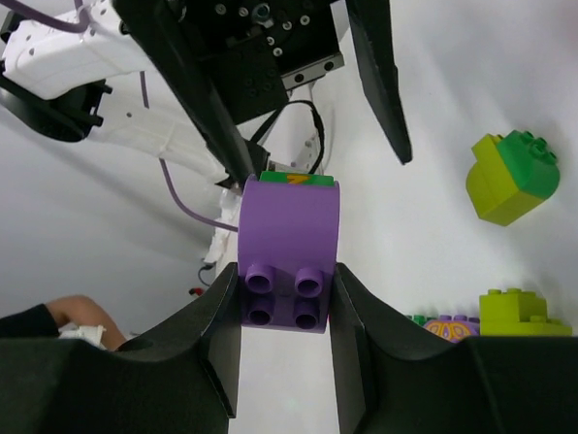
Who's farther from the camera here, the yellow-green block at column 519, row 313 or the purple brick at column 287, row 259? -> the yellow-green block
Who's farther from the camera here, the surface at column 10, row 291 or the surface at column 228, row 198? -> the surface at column 10, row 291
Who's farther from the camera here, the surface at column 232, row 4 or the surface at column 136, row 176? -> the surface at column 136, row 176
